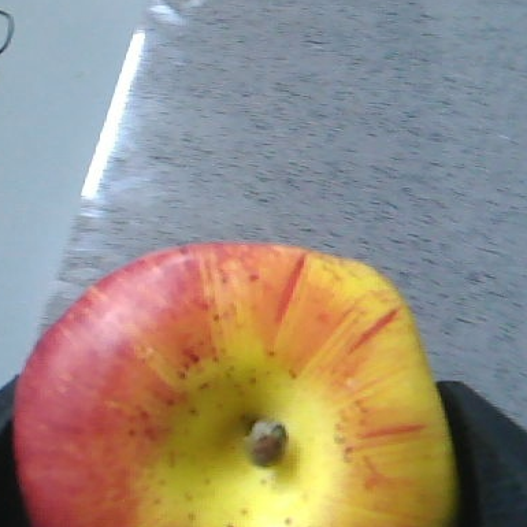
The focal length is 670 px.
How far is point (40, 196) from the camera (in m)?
1.519
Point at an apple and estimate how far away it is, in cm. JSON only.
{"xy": [232, 433], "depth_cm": 9.5}
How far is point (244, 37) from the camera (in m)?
0.478
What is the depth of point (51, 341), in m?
0.096
